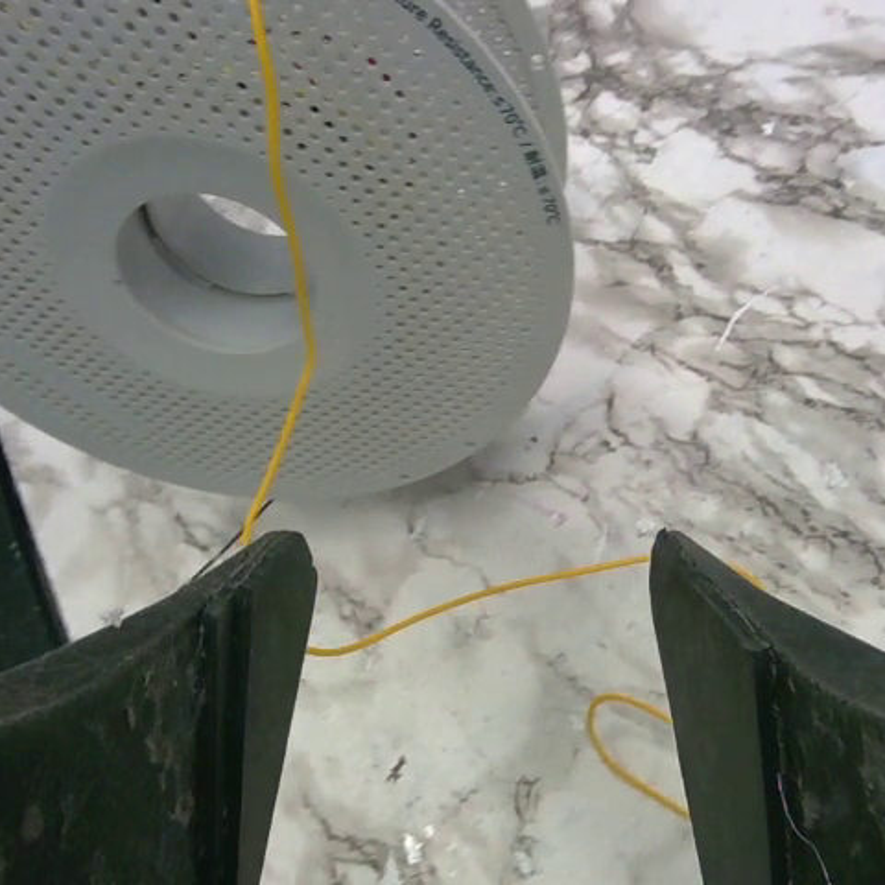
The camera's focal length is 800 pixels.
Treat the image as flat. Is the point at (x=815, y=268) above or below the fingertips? In the image, the point at (x=815, y=268) is above the fingertips.
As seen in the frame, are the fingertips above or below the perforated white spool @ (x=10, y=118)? In the frame, the fingertips are below the perforated white spool @ (x=10, y=118).
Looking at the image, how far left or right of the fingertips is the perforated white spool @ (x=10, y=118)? My estimate is 11.2 cm left.
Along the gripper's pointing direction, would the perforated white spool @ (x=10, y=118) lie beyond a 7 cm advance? Yes
